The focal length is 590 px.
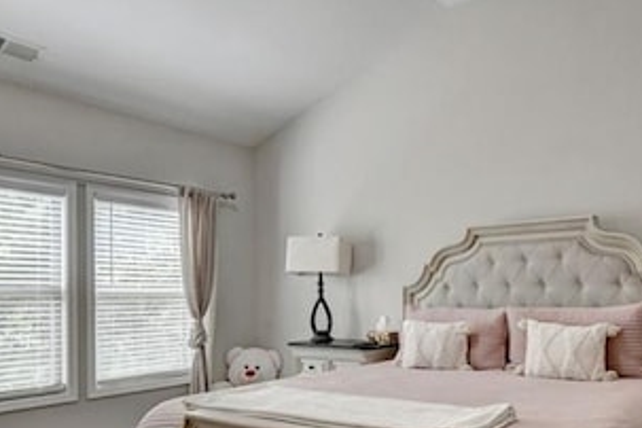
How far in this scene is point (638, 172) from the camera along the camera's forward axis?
10.4ft

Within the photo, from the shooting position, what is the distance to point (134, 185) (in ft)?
14.6

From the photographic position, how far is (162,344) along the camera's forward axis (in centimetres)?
454

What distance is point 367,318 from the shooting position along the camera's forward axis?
4.31 meters

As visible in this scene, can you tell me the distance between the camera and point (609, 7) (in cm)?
339

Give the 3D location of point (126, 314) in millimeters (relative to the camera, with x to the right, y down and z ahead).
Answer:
(-1326, 732, 4374)

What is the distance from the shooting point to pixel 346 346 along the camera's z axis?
3.91 meters

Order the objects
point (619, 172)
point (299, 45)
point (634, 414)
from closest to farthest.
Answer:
point (634, 414), point (619, 172), point (299, 45)

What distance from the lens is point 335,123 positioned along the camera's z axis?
4.69 m

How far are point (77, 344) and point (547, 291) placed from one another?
9.91ft

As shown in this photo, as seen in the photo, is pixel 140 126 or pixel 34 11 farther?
pixel 140 126

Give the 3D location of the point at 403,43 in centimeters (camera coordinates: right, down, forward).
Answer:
(61, -118, 432)

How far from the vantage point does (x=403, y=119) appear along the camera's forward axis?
4271mm

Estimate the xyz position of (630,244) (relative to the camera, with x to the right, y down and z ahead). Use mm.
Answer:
(1706, 163, 3035)

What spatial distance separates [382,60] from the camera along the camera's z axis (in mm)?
4434

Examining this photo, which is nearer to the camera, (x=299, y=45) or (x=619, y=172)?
(x=619, y=172)

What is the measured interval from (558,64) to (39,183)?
3266mm

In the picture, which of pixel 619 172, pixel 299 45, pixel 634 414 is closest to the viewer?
pixel 634 414

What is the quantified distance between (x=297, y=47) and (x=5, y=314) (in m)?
2.43

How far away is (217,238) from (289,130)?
1048 millimetres

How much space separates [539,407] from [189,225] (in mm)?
3201

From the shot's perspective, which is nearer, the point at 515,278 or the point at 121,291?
the point at 515,278

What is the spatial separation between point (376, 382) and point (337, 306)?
5.99 ft
